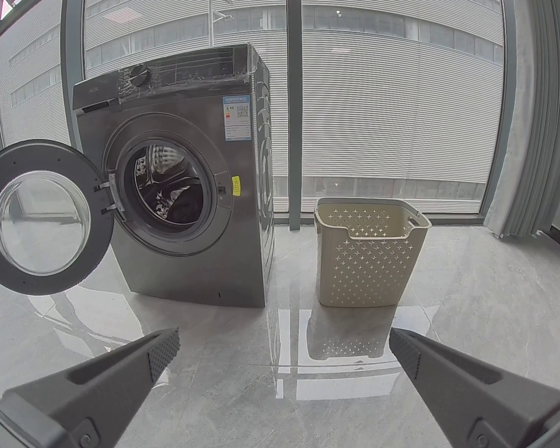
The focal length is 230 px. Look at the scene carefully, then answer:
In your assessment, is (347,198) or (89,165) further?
(347,198)

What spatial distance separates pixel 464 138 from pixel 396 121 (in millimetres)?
533

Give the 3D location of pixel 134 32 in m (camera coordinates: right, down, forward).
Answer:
(-0.894, -1.170, 0.954)

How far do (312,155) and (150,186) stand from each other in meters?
0.90

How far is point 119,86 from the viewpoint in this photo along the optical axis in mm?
472

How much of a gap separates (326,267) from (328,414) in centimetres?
43.9

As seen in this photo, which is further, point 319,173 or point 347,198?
point 319,173

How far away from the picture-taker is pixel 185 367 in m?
0.59

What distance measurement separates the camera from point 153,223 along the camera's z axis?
703mm

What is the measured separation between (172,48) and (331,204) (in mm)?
1261

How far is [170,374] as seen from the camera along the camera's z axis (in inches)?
22.27

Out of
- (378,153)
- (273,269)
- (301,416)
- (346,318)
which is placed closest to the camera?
(301,416)

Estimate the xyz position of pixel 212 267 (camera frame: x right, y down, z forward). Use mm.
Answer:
(-225, 146, 729)

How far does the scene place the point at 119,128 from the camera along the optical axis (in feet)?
1.75

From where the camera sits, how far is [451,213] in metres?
1.43

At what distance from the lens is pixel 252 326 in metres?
0.75

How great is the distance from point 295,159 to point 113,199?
2.846 feet

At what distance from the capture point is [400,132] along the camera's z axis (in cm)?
118.5

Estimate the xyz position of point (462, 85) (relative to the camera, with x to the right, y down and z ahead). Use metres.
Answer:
(1.122, -0.841, 0.996)

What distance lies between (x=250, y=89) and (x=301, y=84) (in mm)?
650

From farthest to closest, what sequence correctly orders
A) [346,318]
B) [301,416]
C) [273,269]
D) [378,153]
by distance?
[378,153]
[273,269]
[346,318]
[301,416]

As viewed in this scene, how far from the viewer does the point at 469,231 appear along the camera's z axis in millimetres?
1298

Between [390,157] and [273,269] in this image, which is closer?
[273,269]
